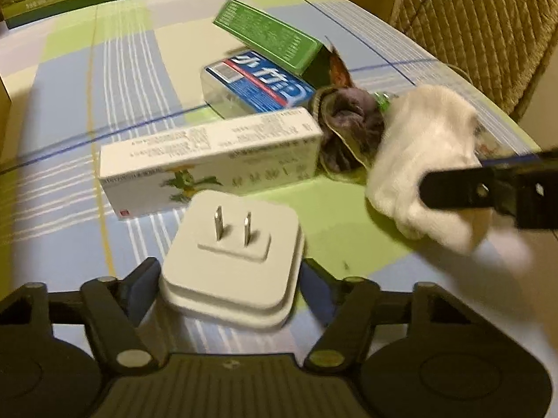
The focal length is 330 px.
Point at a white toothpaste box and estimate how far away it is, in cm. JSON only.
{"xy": [208, 158], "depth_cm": 17.5}
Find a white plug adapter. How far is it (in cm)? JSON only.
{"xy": [235, 257], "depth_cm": 13.7}
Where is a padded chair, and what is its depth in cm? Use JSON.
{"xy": [478, 0], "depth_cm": 49.5}
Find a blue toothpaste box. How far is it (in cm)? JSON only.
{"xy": [261, 84], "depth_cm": 22.4}
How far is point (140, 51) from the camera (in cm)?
32.4
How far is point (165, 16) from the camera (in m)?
0.383
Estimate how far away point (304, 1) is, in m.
0.412
